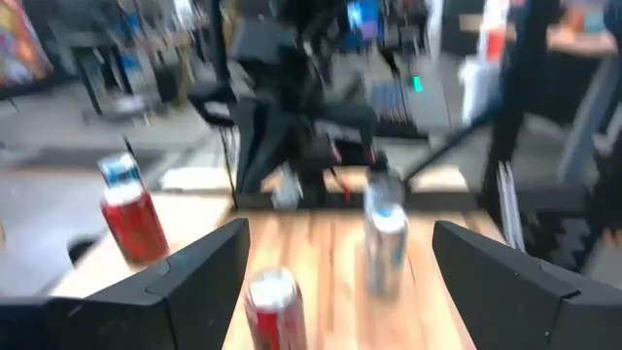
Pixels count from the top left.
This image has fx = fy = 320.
Poking the silver can at <387, 220> so it drifts toward the red can at <275, 314>: right or left side, as the camera sees it? Right.
Which way does the silver can at <387, 220> slide in the picture if it's pulled away from the red can at <275, 314>, left or right? Right.
Rotating the picture 90 degrees counterclockwise, which would sit farther left, the silver can at <387, 220> or the red can at <275, 314>? The silver can.
Ranking the objects by how close they appear to the image's bottom edge, closest first, does the silver can at <387, 220> rank above the red can at <275, 314>? No.
